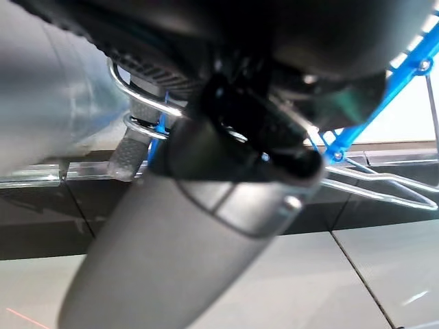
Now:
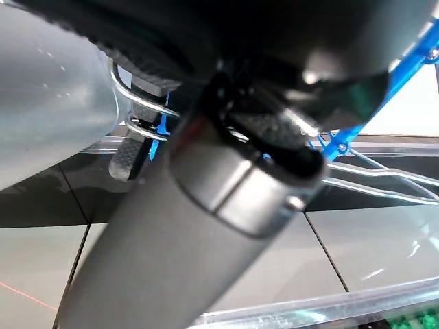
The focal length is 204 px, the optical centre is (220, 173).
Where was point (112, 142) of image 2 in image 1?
hidden
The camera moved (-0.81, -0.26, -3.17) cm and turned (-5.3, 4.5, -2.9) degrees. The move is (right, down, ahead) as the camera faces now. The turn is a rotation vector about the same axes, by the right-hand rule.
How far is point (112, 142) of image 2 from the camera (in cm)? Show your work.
Same point in image 1: hidden, so can't triangulate
Depth by eye ~ 50.8 cm
